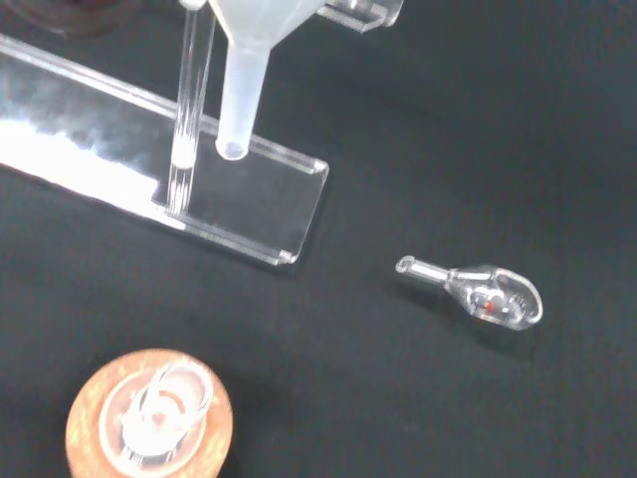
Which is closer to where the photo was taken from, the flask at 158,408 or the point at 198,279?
The flask at 158,408.
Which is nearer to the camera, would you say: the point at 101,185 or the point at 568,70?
The point at 101,185.
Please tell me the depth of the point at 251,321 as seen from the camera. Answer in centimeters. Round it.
38 centimetres.
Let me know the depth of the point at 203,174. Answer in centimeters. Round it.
44 centimetres.
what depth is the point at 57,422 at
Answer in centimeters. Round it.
32 centimetres.
